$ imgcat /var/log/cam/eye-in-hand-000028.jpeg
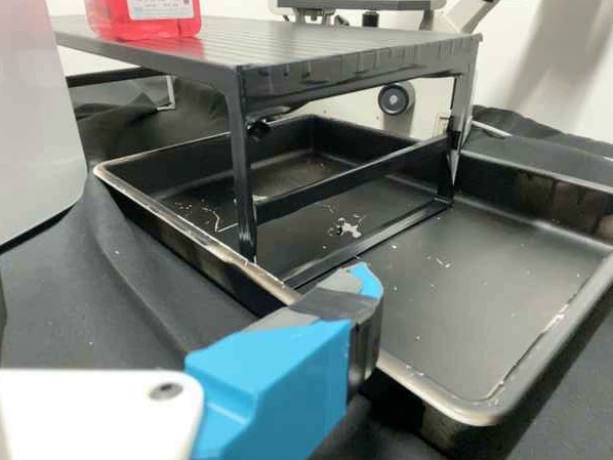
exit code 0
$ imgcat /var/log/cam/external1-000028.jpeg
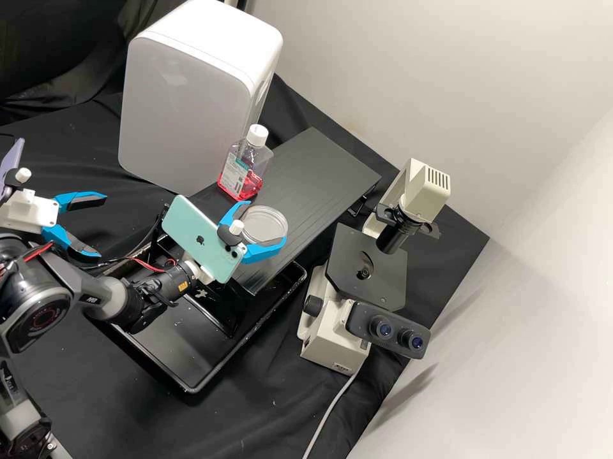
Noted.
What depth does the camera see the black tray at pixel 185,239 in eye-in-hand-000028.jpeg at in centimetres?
30.9

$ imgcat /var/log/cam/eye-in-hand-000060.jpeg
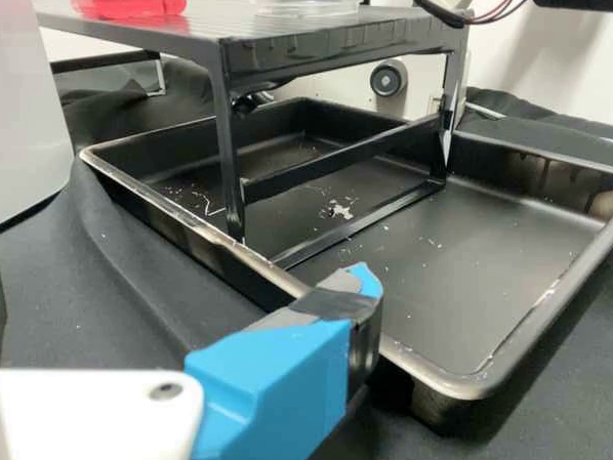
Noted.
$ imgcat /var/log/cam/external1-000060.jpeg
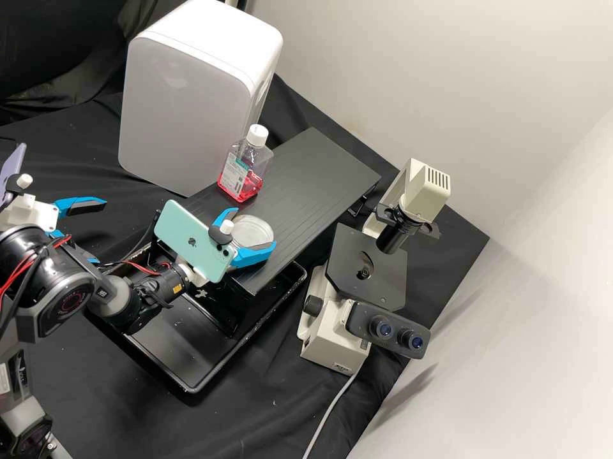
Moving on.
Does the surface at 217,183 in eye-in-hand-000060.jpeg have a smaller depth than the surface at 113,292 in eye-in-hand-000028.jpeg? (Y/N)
N

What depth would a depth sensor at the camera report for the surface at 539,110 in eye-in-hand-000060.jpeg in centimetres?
58.9

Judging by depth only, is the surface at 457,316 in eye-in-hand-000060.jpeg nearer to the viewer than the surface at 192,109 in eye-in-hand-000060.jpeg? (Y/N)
Y

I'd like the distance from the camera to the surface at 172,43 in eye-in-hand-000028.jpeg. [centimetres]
31.0

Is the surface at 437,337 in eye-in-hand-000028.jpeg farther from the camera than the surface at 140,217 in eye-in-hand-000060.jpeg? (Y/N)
N

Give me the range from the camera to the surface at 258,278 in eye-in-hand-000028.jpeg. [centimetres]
25.5

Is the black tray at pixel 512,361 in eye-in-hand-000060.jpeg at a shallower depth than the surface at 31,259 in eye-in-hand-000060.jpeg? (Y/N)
Y

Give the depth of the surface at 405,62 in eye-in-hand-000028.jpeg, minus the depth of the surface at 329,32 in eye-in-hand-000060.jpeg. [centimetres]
4.8

